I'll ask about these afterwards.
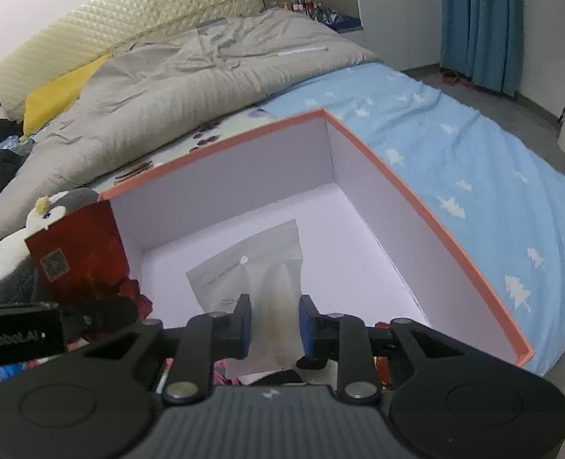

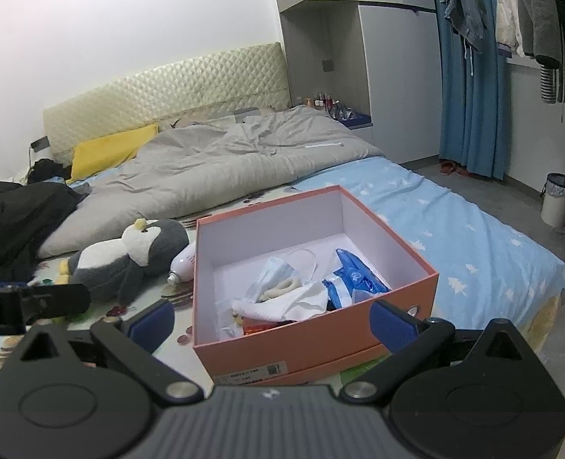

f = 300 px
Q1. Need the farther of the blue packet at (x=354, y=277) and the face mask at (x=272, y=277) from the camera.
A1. The face mask sits farther back.

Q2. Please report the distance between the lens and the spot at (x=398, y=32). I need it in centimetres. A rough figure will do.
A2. It's 170 centimetres away.

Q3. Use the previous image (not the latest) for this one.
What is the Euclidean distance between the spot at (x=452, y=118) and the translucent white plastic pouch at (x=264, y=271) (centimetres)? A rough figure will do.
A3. Estimated: 55 centimetres.

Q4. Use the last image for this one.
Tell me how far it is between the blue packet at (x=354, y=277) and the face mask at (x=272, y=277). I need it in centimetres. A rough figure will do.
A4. Close to 17 centimetres.

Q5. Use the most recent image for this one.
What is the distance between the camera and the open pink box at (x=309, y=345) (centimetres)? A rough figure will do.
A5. Close to 34 centimetres.

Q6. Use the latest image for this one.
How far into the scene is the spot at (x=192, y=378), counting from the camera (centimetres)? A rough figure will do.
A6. Looks like 40 centimetres.

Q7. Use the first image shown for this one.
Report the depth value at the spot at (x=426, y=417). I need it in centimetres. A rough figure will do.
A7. Depth: 4 centimetres.

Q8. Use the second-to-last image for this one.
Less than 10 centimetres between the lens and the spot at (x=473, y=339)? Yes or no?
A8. No

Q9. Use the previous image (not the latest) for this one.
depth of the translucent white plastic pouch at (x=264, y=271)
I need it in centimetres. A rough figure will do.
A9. Somewhere near 15 centimetres.

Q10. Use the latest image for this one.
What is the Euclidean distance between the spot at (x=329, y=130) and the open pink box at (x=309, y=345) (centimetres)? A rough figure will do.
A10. I'd say 116 centimetres.

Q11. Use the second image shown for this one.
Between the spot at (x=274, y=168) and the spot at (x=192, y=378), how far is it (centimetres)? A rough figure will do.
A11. About 69 centimetres apart.

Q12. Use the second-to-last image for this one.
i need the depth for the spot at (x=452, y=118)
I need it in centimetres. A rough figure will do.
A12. The depth is 50 centimetres.

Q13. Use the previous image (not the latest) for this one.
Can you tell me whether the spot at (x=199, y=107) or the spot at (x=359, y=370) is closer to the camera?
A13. The spot at (x=359, y=370) is nearer the lens.

